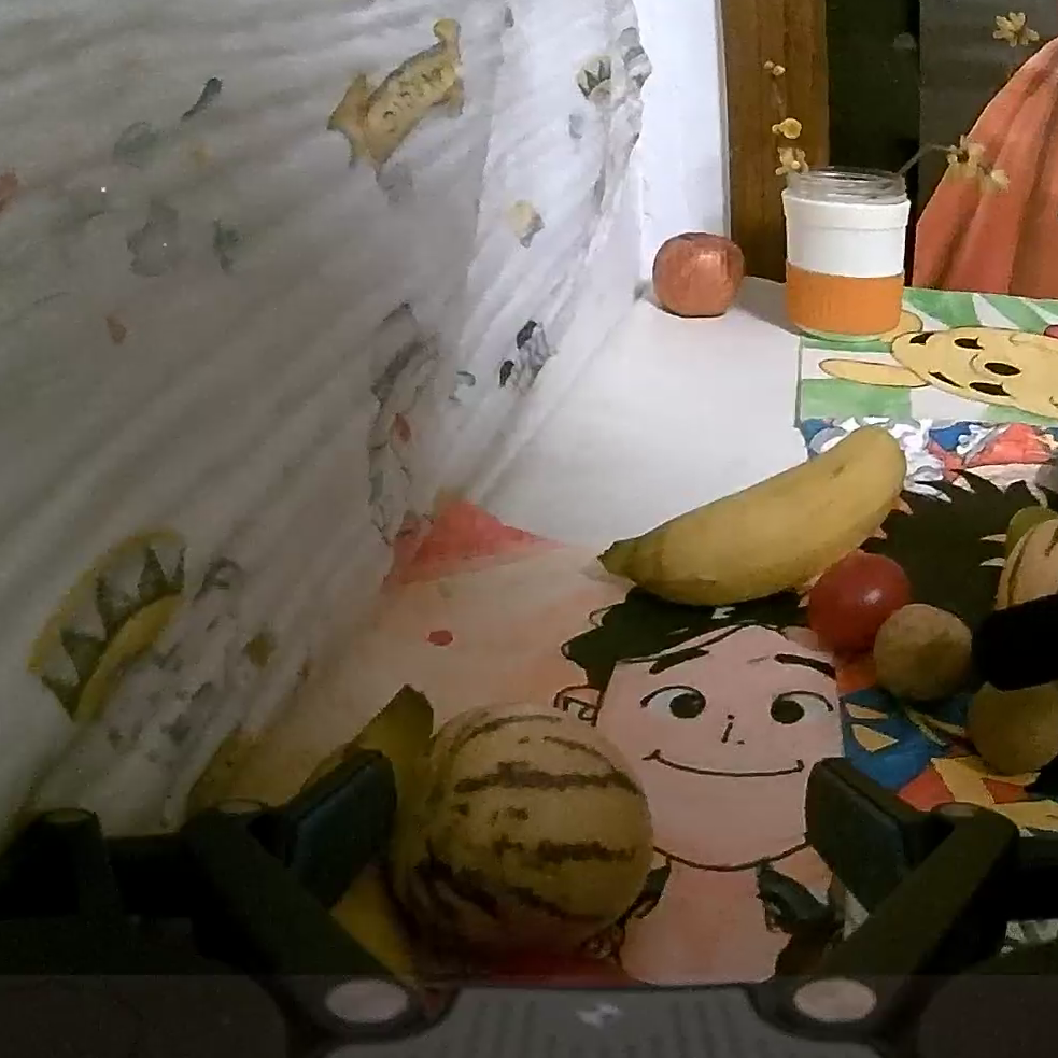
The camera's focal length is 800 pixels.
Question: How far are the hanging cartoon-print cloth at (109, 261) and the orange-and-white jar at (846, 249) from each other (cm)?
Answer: 44.5 centimetres

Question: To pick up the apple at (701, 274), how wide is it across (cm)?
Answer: 6.3 centimetres

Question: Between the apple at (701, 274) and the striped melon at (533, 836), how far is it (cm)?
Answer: 45.3 centimetres

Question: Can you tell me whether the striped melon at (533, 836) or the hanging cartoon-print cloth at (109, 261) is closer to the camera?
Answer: the hanging cartoon-print cloth

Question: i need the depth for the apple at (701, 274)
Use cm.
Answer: 50.2 centimetres

